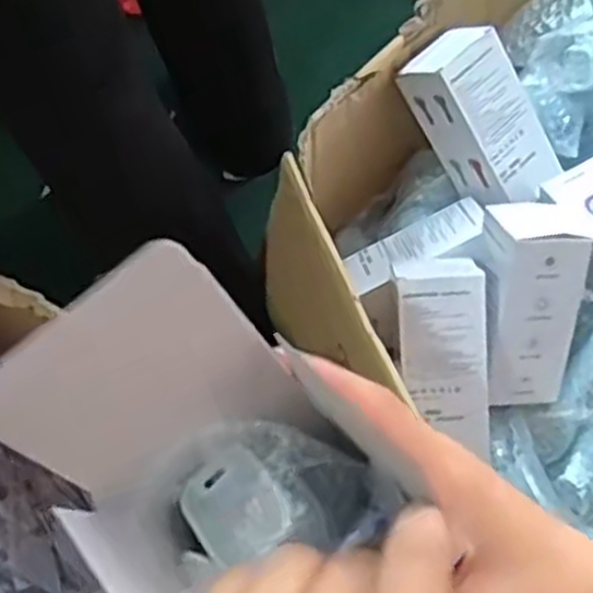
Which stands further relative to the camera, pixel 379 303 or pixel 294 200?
pixel 379 303

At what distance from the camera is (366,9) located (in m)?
1.200

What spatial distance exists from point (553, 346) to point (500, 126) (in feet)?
0.668

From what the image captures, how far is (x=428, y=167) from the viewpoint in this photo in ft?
2.727

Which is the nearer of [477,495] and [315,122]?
[477,495]

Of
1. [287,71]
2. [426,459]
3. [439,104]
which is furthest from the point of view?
[287,71]

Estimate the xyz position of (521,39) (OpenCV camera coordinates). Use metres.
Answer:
(0.217, -0.248, 0.789)

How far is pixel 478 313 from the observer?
0.684m

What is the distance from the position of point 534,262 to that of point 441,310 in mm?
87

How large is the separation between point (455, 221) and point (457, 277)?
0.117 m

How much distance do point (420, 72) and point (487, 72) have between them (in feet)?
0.200

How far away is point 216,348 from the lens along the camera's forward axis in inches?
9.63

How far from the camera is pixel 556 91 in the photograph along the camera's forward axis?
2.528 feet

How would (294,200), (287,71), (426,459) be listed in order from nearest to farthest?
1. (426,459)
2. (294,200)
3. (287,71)

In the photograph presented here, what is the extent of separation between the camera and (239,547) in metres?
0.252

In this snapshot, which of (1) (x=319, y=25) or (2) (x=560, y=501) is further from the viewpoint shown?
(1) (x=319, y=25)

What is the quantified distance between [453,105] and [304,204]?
18.0 cm

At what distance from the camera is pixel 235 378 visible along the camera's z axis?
0.256 metres

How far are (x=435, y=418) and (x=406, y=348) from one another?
0.063 metres

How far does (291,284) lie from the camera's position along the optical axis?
28.50 inches

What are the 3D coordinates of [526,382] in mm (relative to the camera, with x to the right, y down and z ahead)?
(205, 77, 737)

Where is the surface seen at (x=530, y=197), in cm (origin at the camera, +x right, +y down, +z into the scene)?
(21.6, -9.2, 76.0)

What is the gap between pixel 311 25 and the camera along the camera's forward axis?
47.18 inches
